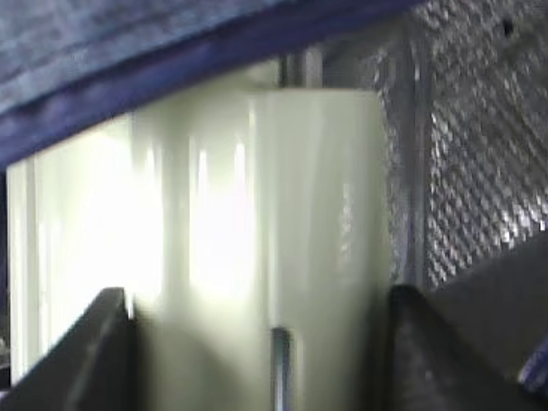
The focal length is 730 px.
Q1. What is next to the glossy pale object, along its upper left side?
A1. a dark blue item

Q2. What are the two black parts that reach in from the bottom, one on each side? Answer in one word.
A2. fingers

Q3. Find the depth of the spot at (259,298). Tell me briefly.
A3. The spot at (259,298) is at a depth of 0.092 metres.

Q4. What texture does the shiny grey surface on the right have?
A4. small repeated bumps

